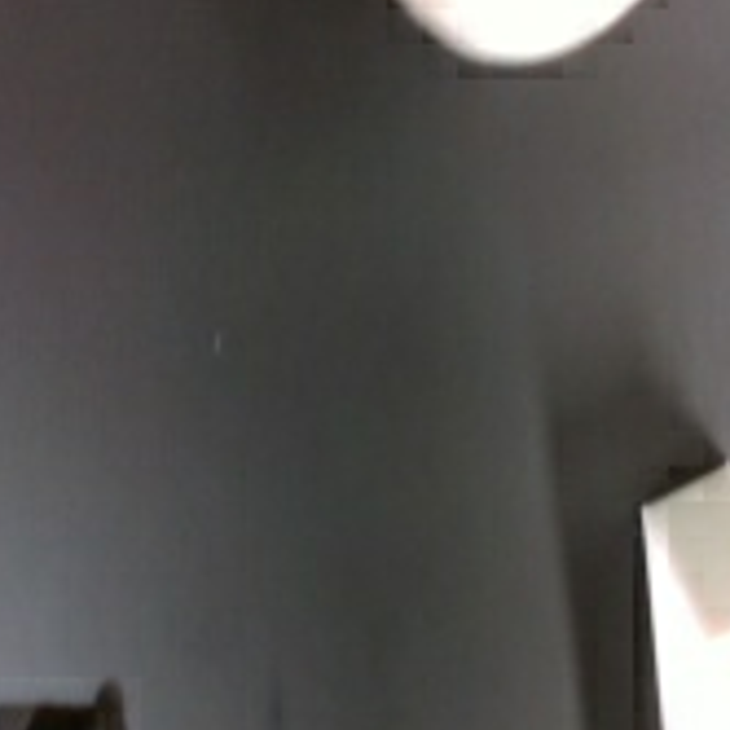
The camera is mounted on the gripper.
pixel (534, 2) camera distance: 3 inches
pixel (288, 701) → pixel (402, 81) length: 3 inches
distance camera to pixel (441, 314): 6 inches
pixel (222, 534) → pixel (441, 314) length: 2 inches
